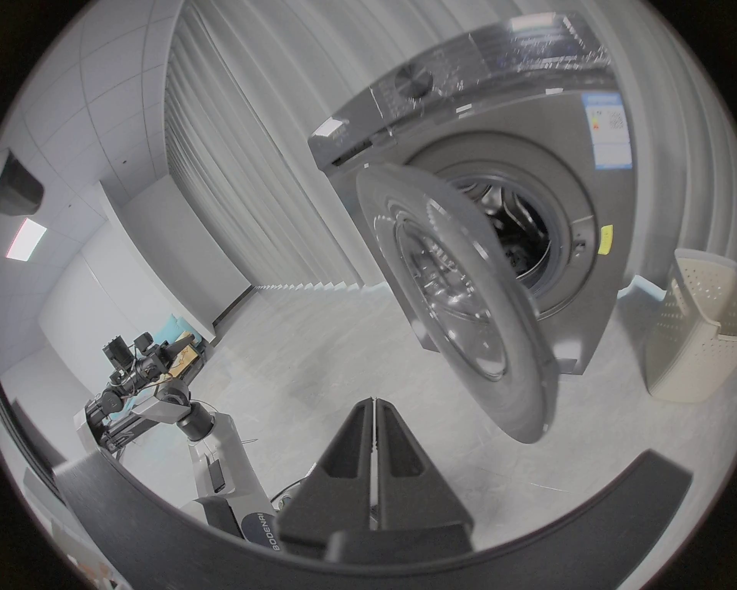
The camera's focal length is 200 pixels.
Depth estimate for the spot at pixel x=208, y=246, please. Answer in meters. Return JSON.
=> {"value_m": 2.69}
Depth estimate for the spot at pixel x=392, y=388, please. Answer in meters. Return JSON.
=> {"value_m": 0.75}
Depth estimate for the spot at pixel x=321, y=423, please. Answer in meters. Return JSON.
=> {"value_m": 0.76}
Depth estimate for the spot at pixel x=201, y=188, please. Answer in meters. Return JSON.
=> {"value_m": 1.76}
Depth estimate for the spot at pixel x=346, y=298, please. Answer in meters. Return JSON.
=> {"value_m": 1.51}
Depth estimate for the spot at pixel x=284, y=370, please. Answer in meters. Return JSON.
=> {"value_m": 1.18}
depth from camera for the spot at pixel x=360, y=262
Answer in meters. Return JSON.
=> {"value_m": 1.29}
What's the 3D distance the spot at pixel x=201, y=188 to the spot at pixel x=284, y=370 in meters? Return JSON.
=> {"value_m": 2.35}
